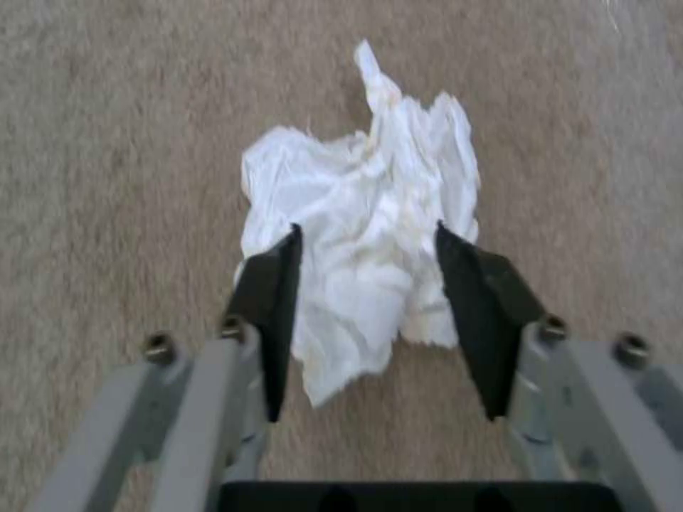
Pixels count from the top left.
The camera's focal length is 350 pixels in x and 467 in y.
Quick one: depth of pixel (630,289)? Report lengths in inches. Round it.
around 7 inches

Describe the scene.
A crumpled white tissue lies on a brownish-beige carpet. A gripper with two black-tipped fingers and grey linkages reaches in from the bottom, with its fingers open on either side of the tissue.

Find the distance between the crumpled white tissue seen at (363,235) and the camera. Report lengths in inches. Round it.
around 5 inches

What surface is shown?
A brownish-beige carpet

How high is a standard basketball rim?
10 feet (about 3.05 m)

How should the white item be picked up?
Pinch it gently so it doesn't tear

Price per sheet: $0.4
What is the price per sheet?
$0.4

